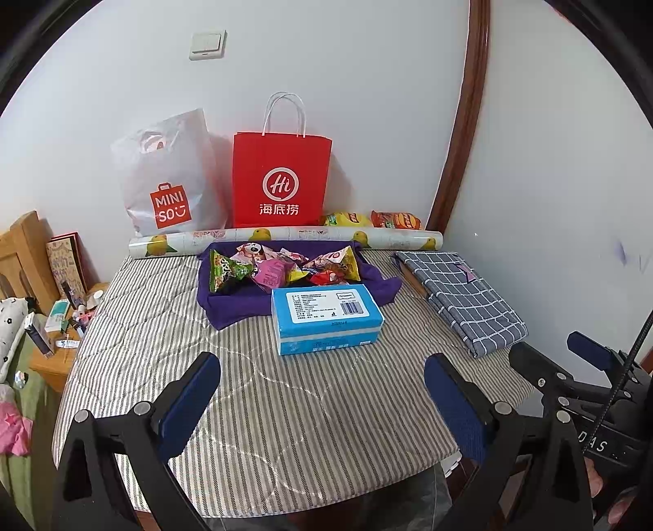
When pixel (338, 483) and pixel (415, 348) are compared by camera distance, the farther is pixel (415, 348).
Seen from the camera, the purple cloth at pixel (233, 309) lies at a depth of thirty-eight centimetres.
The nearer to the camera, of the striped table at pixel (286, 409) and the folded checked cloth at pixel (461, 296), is the striped table.
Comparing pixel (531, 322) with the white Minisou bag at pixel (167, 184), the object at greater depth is pixel (531, 322).
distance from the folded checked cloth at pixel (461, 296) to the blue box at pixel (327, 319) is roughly thirty-five centimetres
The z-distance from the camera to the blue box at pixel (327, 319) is thirty-four centimetres.
